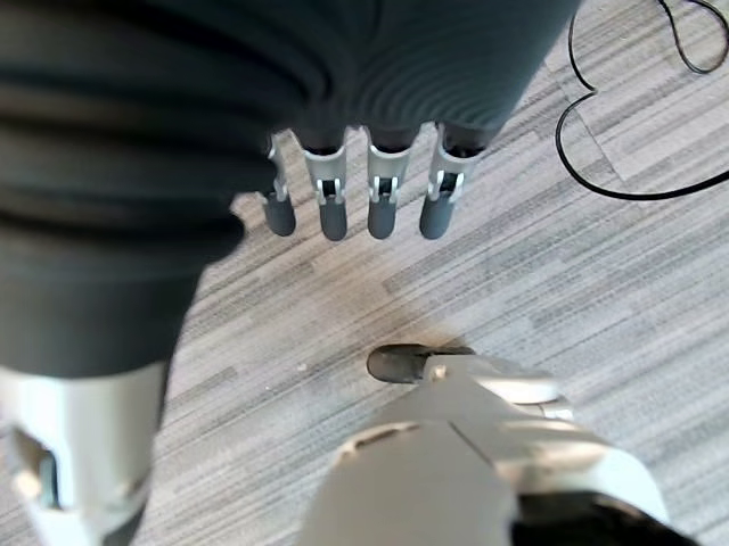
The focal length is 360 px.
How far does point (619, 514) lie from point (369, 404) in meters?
0.52

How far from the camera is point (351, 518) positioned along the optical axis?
0.16 meters

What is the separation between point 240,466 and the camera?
0.64 meters

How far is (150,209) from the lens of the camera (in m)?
0.06

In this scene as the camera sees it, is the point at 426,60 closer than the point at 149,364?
Yes

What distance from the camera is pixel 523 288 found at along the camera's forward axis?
1.996 feet

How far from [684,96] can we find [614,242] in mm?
276

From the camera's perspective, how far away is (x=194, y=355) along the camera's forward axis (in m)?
0.64

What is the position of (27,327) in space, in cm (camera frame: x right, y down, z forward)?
(-7.0, 0.8, 7.9)

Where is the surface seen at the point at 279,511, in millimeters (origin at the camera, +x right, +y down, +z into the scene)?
(-120, 393, 641)

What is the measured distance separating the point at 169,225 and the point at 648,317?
0.75m

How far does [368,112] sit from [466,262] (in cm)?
56.4

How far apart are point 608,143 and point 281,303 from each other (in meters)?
0.61

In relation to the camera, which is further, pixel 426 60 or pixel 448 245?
pixel 448 245

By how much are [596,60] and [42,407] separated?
827 mm

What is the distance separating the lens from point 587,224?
604mm

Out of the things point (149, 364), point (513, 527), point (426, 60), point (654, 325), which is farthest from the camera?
point (654, 325)

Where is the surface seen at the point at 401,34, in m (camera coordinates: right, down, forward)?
(0.010, -0.046, 0.065)

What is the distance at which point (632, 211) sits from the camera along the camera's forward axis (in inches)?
23.65

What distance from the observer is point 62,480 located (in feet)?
0.32

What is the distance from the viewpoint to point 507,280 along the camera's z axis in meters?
0.61

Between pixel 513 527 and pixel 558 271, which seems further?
pixel 558 271

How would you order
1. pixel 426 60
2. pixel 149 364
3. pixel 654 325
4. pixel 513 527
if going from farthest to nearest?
pixel 654 325 > pixel 513 527 > pixel 149 364 > pixel 426 60
